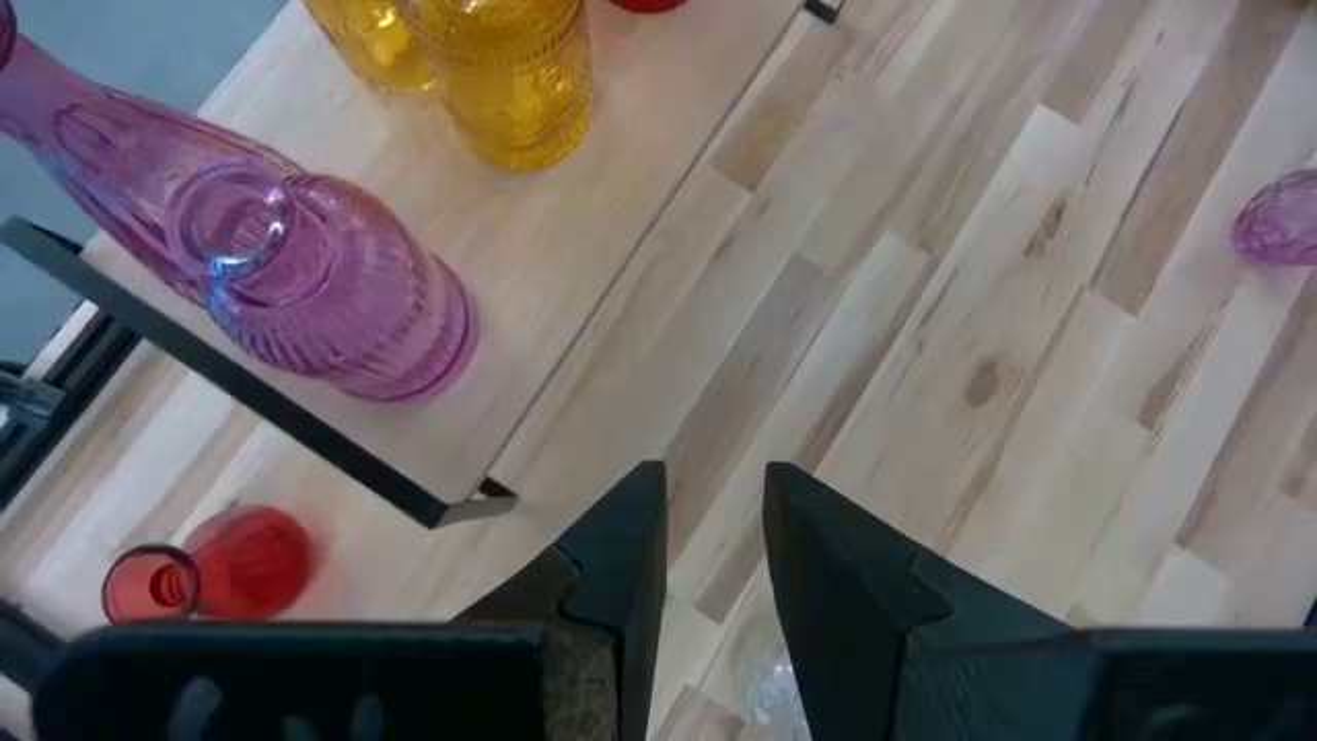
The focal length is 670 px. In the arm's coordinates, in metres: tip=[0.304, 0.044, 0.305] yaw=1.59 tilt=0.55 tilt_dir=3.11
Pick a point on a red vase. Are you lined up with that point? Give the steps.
Red vase: at (235, 577)
Spot straight below the gripper: (664, 505)
Error right in the picture ≈ -0.220 m
Error up in the picture ≈ -0.037 m
Picture right, in the arm's axes = (cos(yaw), sin(yaw)) = (cos(1.59), sin(1.59)) = (-0.019, 1.000)
Picture up, in the arm's axes = (-sin(yaw), cos(yaw)) = (-1.000, -0.019)
Move = error right * picture right + error up * picture up = -0.220 * (-0.019, 1.000) + (-0.037) * (-1.000, -0.019) = (0.041, -0.219) m
Target = tip + move = (0.304, 0.044) + (0.041, -0.219) = (0.345, -0.175) m
Distance to move = sqrt(0.041^2 + (-0.219)^2) = 0.223 m
Lined up (within 0.02 m)? 0.223 >= 0.02, so no
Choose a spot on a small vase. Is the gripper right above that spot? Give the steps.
Small vase: at (336, 299)
Spot straight below the gripper: (664, 505)
Error right in the picture ≈ -0.100 m
Error up in the picture ≈ 0.054 m
Picture right, in the arm's axes = (cos(yaw), sin(yaw)) = (cos(1.59), sin(1.59)) = (-0.019, 1.000)
Picture up, in the arm's axes = (-sin(yaw), cos(yaw)) = (-1.000, -0.019)
Move = error right * picture right + error up * picture up = -0.100 * (-0.019, 1.000) + 0.054 * (-1.000, -0.019) = (-0.052, -0.101) m
Target = tip + move = (0.304, 0.044) + (-0.052, -0.101) = (0.252, -0.057) m
Distance to move = sqrt((-0.052)^2 + (-0.101)^2) = 0.114 m
Lined up (within 0.02 m)? 0.114 >= 0.02, so no
